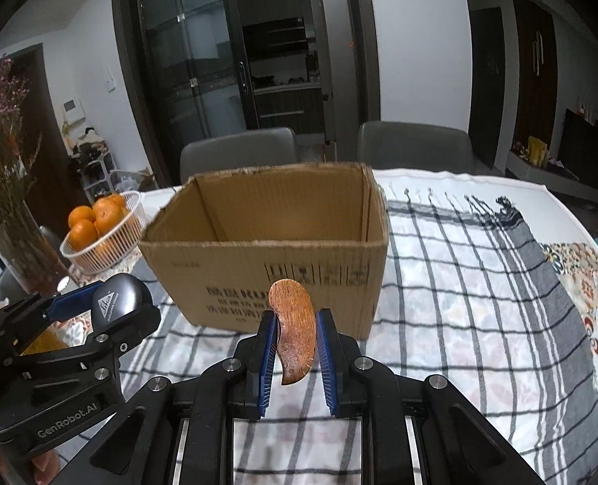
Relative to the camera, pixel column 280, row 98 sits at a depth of 285 centimeters.
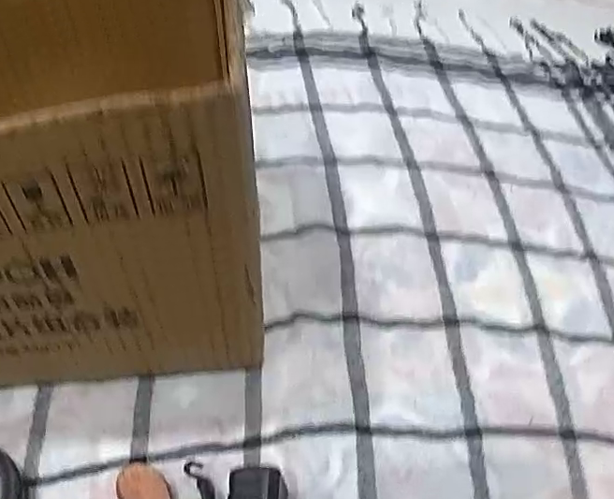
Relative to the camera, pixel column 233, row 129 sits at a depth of 15 centimeters.
